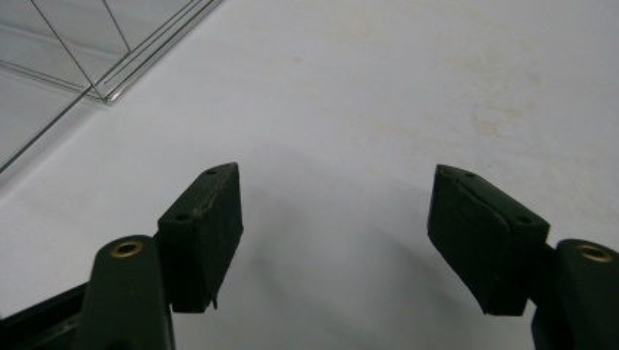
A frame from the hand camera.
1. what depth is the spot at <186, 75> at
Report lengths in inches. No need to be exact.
approximately 7 in
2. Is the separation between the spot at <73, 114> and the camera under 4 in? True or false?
false
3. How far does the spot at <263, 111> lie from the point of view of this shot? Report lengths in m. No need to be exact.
approximately 0.16 m
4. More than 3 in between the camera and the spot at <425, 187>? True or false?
true
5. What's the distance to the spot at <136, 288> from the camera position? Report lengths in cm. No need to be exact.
approximately 5 cm
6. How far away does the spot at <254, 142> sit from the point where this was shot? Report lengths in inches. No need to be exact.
approximately 6 in
